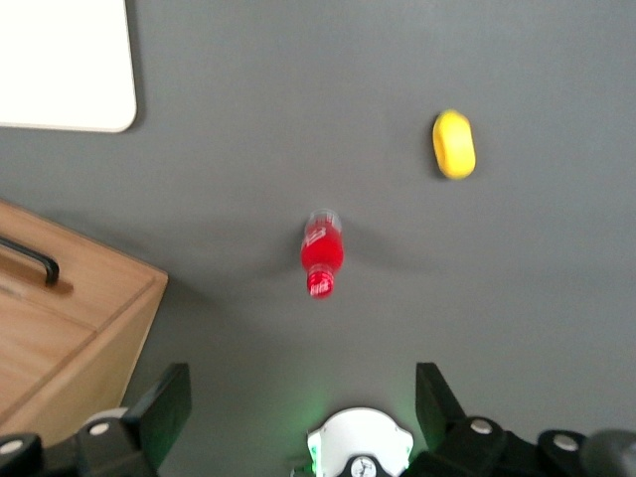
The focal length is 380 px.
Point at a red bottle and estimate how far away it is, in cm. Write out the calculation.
Pixel: (321, 250)
Edge pixels: (301, 253), (343, 253)
Apparent size = 343 - 301 = 42 px
Real size ≈ 5.0 cm
Depth = focal length · real size / apparent size = 380 · 5.0 / 42 = 45.2 cm
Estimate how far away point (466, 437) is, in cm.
9.1
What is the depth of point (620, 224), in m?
0.558
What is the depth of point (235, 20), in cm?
46.9
